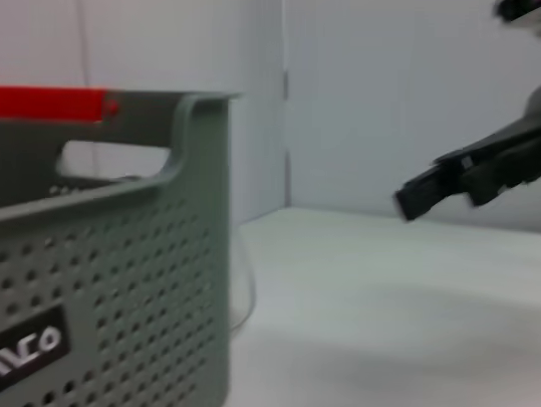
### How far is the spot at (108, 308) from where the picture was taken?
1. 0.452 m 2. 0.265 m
2.

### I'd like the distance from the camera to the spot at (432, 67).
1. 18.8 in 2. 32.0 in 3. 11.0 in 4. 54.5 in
2.

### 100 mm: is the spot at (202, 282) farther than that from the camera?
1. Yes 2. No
1.

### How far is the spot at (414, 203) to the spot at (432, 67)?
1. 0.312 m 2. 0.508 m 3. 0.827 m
2.

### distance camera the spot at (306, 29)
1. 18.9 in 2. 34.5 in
2.

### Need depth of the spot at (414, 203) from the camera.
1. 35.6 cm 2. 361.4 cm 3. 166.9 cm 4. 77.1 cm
1.

